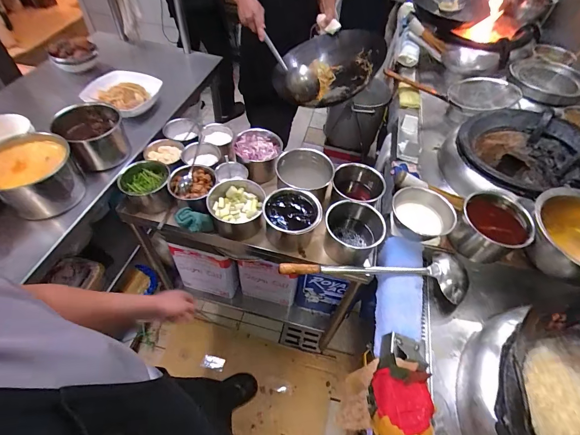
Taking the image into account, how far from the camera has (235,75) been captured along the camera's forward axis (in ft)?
6.829

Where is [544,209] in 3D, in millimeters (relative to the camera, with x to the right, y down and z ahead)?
(682, -20, 823)

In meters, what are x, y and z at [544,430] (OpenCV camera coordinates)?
(0.427, 0.357, 0.516)

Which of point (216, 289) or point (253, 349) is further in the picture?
point (253, 349)

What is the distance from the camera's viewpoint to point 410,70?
4.730 ft

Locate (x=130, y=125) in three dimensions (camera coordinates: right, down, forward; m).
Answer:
(-0.519, -0.299, 0.999)

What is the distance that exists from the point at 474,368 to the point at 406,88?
1.070m

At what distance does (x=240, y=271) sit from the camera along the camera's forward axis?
44.99 inches

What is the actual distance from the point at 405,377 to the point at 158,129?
999 mm

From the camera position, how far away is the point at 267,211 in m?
0.824

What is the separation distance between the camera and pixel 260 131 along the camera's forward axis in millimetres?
1020

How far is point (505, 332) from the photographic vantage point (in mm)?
725

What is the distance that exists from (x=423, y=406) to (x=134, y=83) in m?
1.236

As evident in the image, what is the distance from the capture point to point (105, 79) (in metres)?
1.052

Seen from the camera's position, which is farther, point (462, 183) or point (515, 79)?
point (515, 79)

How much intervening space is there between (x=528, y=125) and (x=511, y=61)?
57.7 cm

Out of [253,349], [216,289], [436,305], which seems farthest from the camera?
[253,349]

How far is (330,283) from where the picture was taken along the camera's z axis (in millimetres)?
1093

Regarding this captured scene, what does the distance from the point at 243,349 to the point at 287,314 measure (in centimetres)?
29.2

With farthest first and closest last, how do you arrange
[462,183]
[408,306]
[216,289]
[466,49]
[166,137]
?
1. [466,49]
2. [216,289]
3. [462,183]
4. [166,137]
5. [408,306]

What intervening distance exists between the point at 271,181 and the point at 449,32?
137.7cm

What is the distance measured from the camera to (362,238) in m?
0.888

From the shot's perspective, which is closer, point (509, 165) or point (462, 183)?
point (462, 183)
